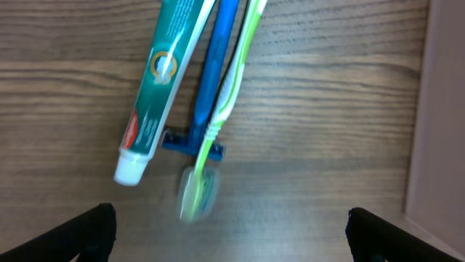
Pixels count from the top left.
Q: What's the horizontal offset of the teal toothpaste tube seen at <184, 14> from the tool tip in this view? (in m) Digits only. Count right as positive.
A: -0.027
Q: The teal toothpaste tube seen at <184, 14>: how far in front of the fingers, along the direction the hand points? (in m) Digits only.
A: 0.080
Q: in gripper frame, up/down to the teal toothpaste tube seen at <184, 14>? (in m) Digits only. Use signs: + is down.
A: -0.073
